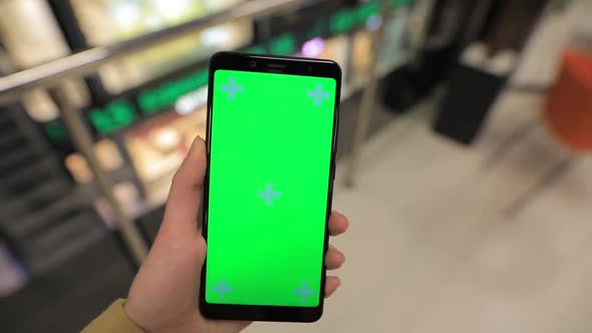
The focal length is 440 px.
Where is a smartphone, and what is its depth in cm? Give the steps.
Pixel: (268, 187)
Edges: (260, 319), (276, 56)
Apparent span = sqrt((276 - 260)^2 + (319 - 56)^2) = 263 px
Physical span ≈ 15.6 cm
Depth = focal length * physical span / apparent span = 440 * 15.6 / 263 = 26.1 cm
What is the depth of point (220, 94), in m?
0.244
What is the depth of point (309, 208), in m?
0.264
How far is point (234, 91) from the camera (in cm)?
24.4
